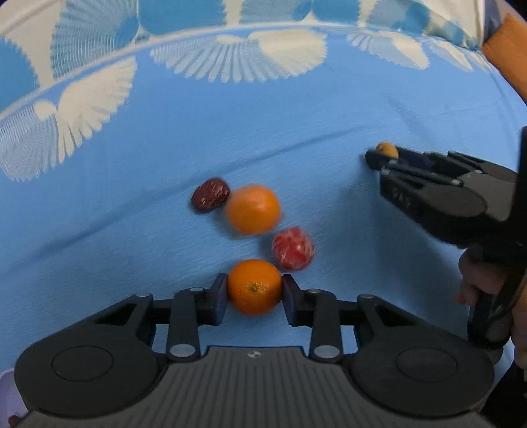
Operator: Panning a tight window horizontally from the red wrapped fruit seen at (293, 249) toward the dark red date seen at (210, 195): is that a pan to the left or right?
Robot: left
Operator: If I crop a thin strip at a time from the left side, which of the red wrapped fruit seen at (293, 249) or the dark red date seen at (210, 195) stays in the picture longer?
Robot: the red wrapped fruit
